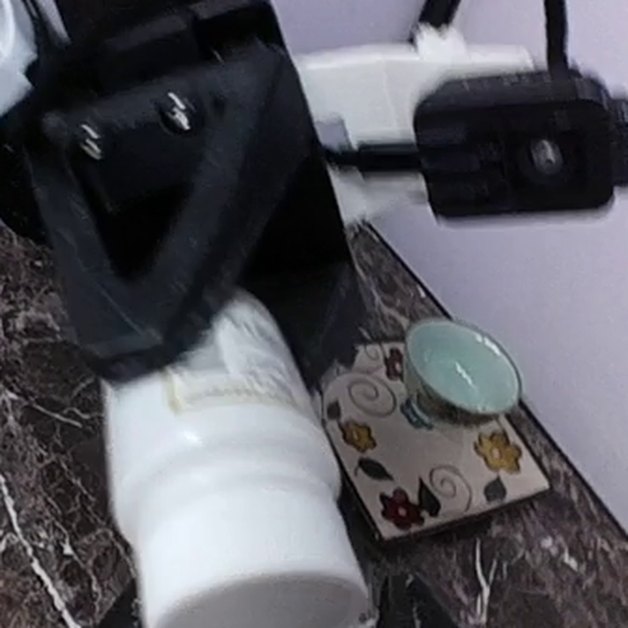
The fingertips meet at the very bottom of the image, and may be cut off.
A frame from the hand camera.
gap fingertips the white bottle	3.4 centimetres
gripper line-up move for the white cap	Left: 0.3 centimetres, then up: 2.9 centimetres
